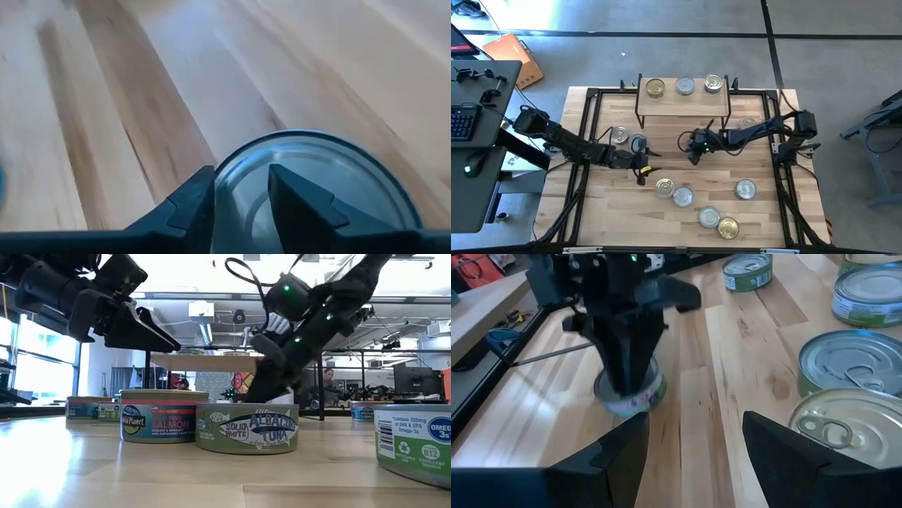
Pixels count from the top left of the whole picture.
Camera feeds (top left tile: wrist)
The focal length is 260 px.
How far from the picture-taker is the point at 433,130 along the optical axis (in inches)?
5.15

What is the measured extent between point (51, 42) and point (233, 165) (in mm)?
199

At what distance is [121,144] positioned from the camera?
0.168 m

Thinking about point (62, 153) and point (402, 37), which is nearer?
point (402, 37)

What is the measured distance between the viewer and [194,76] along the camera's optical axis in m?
0.175

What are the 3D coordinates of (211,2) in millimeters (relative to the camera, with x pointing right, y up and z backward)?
(-11, 94, -198)

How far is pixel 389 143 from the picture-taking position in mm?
133

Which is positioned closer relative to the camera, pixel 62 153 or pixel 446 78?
pixel 446 78

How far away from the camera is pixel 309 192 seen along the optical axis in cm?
7.9

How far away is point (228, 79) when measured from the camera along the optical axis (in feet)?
0.553

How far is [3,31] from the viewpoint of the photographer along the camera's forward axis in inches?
9.67

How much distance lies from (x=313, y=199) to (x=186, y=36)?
0.155 meters

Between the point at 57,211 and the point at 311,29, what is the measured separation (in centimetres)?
19.8

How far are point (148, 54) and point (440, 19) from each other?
185 millimetres

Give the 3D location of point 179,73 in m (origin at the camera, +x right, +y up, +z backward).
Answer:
(-0.032, 0.037, -0.179)

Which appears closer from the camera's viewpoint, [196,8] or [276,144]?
[276,144]

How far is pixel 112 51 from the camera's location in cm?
20.2
